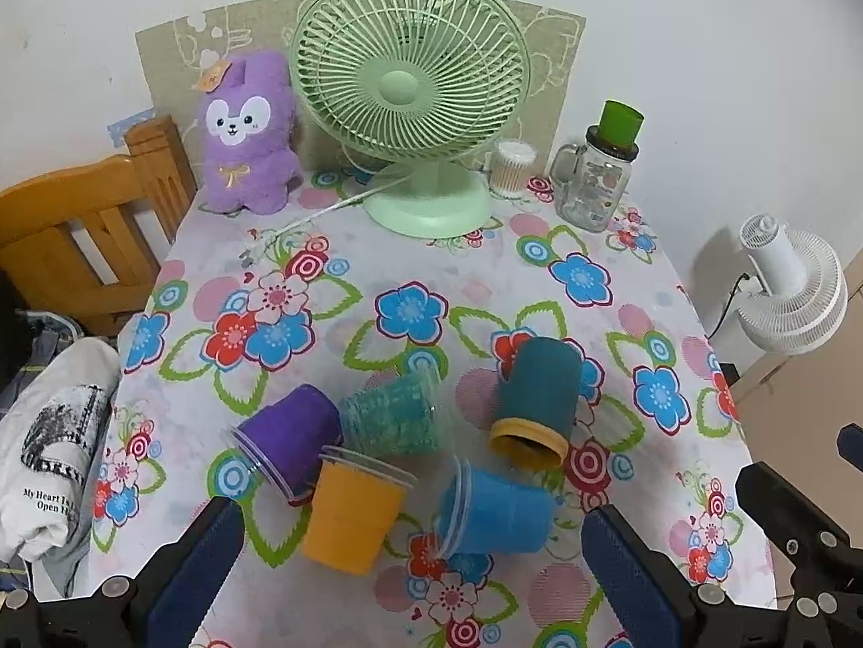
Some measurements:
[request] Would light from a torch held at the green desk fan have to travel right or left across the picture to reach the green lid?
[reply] Right
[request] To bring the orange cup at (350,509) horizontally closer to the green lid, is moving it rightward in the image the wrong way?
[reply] No
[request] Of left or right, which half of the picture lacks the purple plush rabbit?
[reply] Right
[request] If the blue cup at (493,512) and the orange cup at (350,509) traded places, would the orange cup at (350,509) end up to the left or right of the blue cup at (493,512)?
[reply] Right
